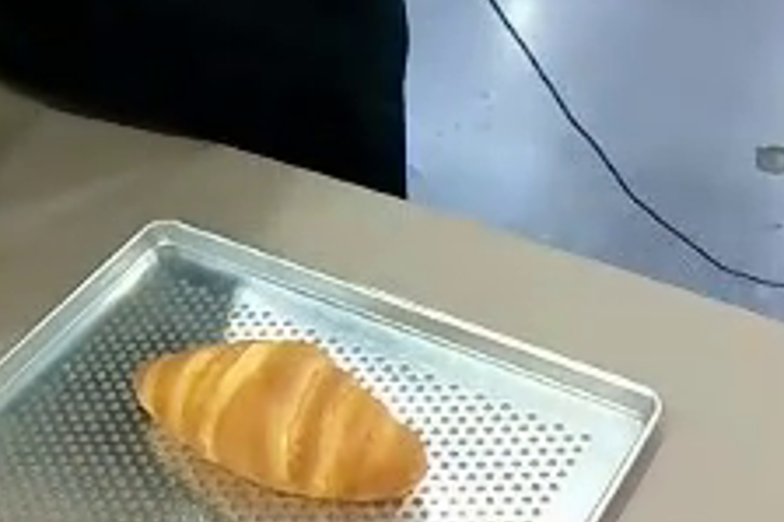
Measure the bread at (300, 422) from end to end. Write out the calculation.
Real size ~ 12.7 cm
Edge pixels: (172, 358), (416, 481)
Size in pixels = sqrt((416 - 172)**2 + (481 - 358)**2) = 273 px
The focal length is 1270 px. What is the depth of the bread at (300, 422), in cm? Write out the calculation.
Distance from the camera = focal length * real size / size in pixels = 1270 * 12.7 / 273 = 59.1 cm
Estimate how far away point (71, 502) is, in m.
0.580
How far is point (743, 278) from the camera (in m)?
1.842
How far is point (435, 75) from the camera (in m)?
2.381
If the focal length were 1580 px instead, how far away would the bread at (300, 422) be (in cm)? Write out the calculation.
Distance from the camera = focal length * real size / size in pixels = 1580 * 12.7 / 273 = 73.5 cm
